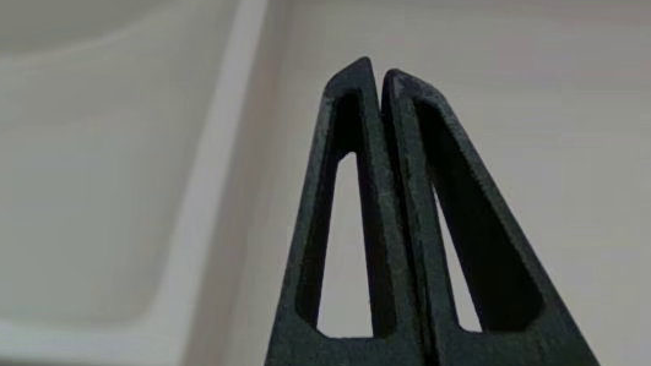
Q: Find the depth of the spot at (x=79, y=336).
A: approx. 26.1 centimetres
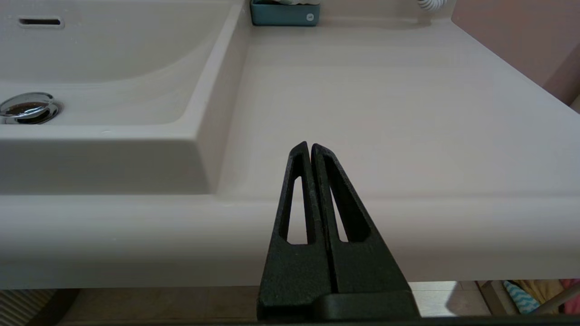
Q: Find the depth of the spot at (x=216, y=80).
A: approx. 25.2 centimetres
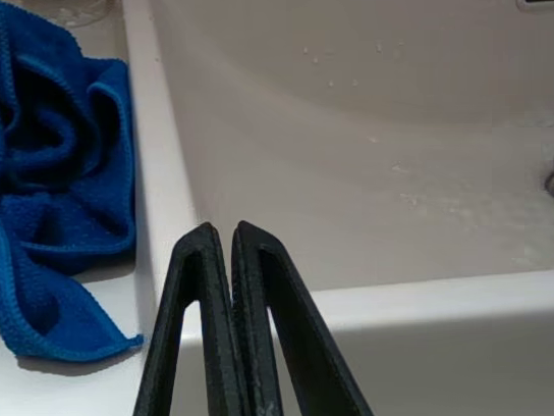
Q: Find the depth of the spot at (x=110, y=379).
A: approx. 21.3 centimetres
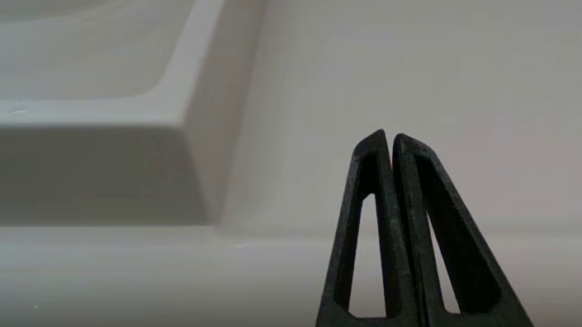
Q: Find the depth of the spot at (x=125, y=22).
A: approx. 44.4 centimetres
